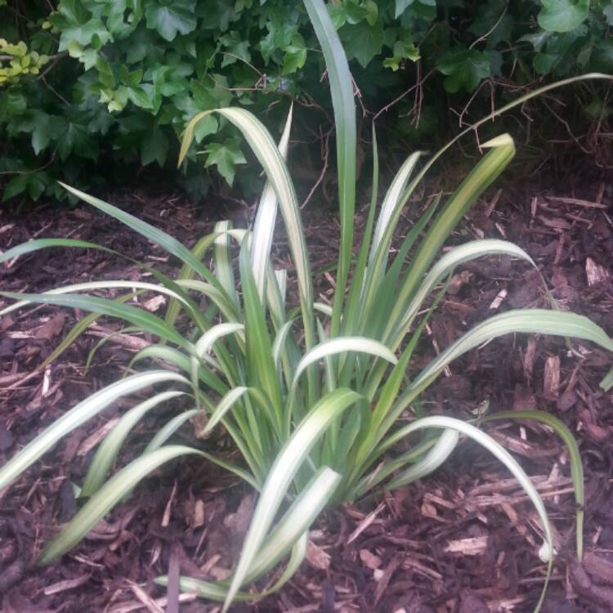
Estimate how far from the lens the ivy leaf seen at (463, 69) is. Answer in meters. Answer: The depth is 1.340 meters.
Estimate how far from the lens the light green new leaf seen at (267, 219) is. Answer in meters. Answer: The depth is 1.108 meters.
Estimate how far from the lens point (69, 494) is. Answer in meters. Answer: The depth is 1.086 meters.
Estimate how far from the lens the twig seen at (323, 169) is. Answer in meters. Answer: The depth is 1.470 meters.
